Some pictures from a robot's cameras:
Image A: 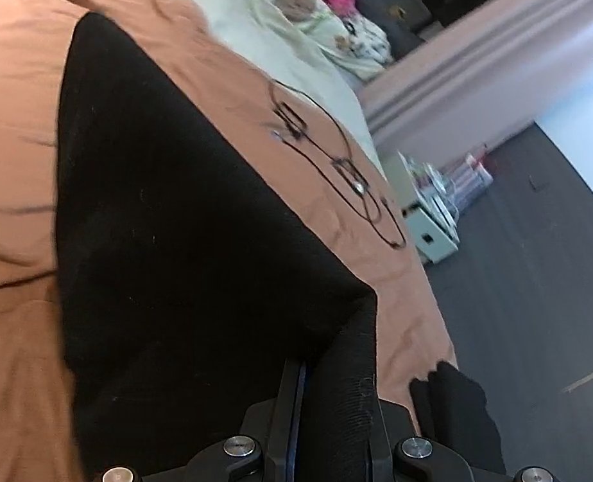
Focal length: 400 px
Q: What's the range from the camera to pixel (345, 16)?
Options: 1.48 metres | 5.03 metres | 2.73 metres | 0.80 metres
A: 1.48 metres
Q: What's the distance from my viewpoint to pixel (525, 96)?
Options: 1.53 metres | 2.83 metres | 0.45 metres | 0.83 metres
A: 1.53 metres
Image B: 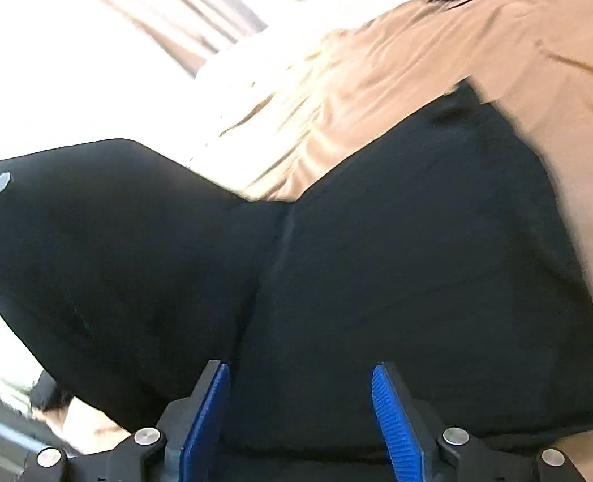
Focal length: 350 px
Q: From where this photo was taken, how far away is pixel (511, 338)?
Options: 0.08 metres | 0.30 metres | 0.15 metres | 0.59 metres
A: 0.15 metres
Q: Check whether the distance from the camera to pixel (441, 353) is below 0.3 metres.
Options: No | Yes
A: Yes
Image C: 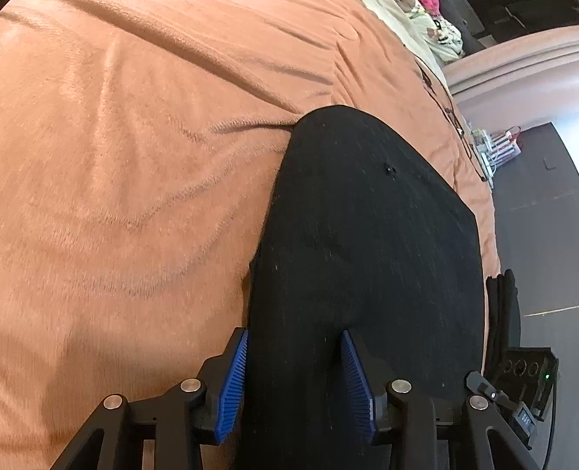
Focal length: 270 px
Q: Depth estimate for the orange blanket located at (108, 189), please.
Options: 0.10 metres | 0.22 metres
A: 0.10 metres
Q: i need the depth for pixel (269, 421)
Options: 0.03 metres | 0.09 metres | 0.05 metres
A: 0.09 metres
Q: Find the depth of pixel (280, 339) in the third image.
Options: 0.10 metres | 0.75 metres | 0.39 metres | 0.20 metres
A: 0.10 metres
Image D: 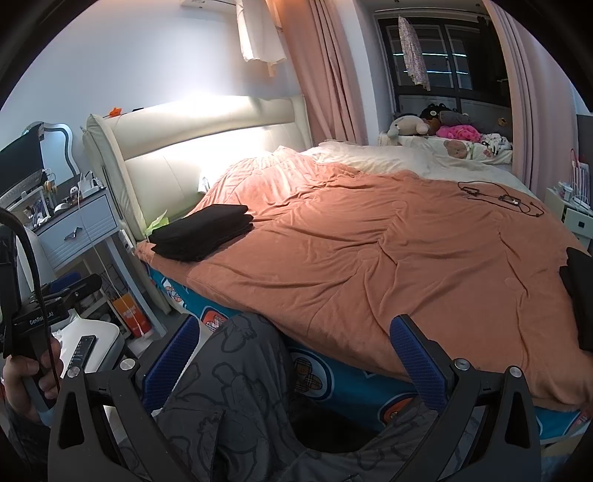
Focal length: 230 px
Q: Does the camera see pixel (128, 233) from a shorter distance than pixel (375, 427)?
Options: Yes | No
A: No
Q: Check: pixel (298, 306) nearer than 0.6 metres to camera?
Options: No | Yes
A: Yes
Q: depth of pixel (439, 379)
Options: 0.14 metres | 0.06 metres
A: 0.06 metres
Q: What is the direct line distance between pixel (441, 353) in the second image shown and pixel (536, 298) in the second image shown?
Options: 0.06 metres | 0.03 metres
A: 0.06 metres
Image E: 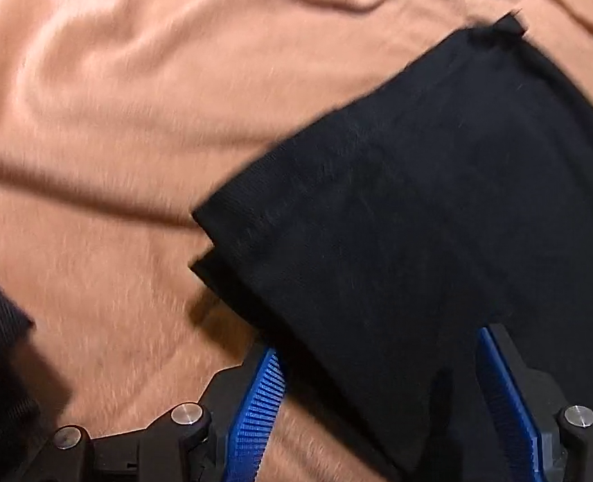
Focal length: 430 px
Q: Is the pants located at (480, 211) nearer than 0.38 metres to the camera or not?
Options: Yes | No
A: Yes
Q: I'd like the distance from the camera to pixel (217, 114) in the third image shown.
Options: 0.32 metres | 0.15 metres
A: 0.15 metres
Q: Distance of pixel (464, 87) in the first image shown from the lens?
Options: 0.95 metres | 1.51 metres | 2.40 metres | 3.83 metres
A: 1.51 metres
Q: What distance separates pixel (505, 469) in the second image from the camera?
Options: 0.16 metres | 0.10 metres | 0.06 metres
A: 0.06 metres
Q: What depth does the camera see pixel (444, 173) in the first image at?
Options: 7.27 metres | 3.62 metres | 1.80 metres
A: 1.80 metres
